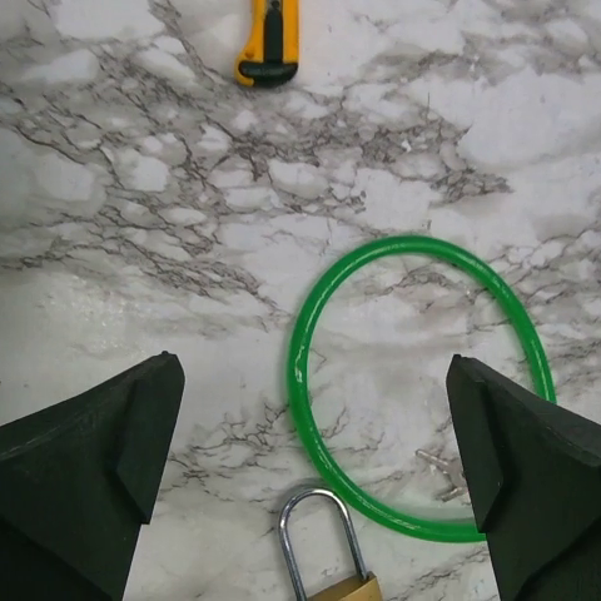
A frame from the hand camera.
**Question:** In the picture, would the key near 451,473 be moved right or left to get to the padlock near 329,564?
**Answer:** left

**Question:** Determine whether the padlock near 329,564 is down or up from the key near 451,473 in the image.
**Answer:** down

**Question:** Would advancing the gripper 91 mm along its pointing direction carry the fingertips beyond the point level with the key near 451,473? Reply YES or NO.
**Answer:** YES

